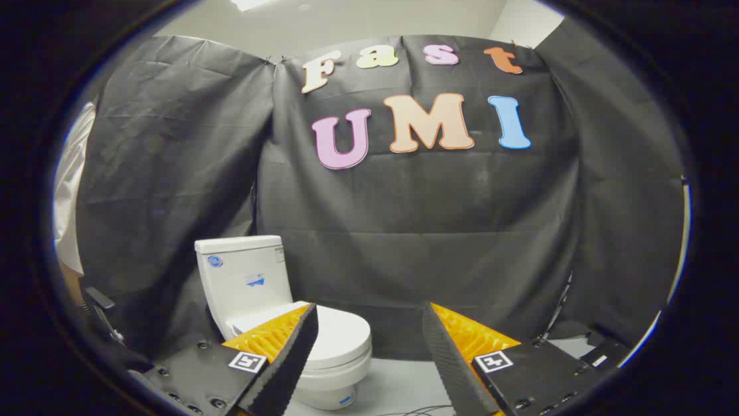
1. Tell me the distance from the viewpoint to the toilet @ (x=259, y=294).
68 cm
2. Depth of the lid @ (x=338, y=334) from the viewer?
50 cm
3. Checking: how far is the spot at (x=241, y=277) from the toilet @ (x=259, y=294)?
11 cm
